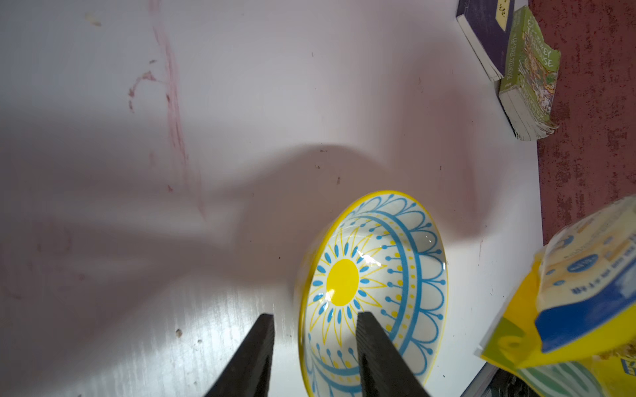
gripper advance to level with the breakfast bowl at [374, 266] (inches): 2.7
the breakfast bowl L/R of the gripper: right
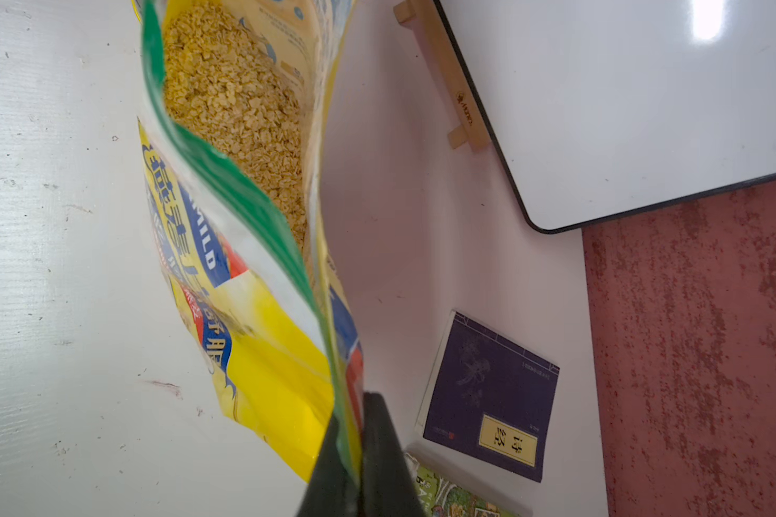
gripper advance to level with the wooden stand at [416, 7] (inches): 14.8
the wooden stand L/R of the gripper: right
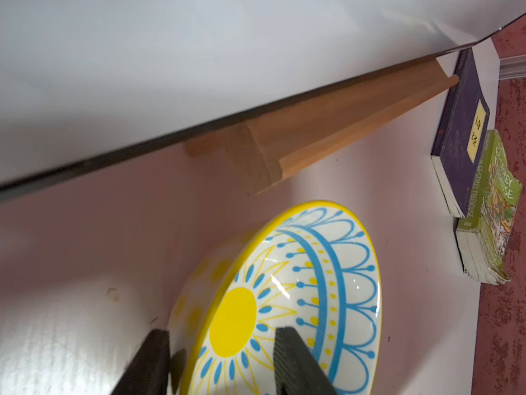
gripper advance to level with the wooden stand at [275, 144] (inches): 1.0
the purple book L/R of the gripper: right
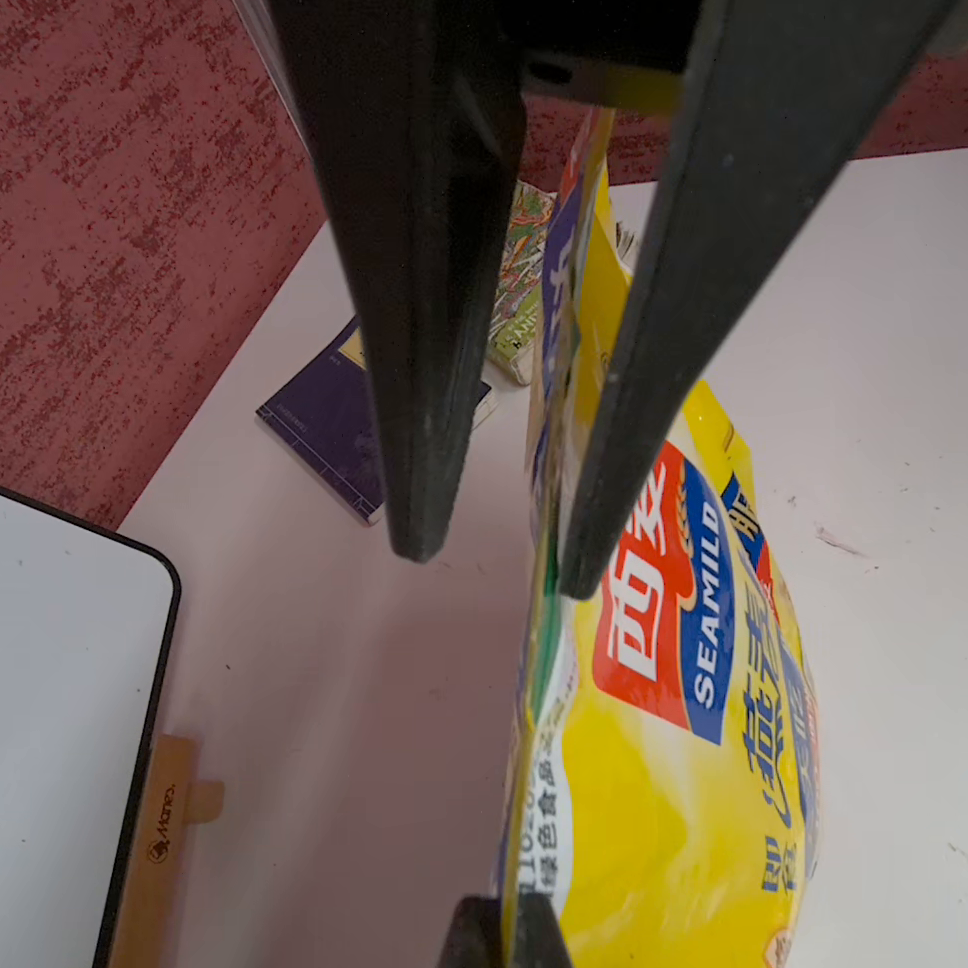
gripper advance to level with the wooden stand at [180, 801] (inches): 7.7
the wooden stand L/R of the gripper: left
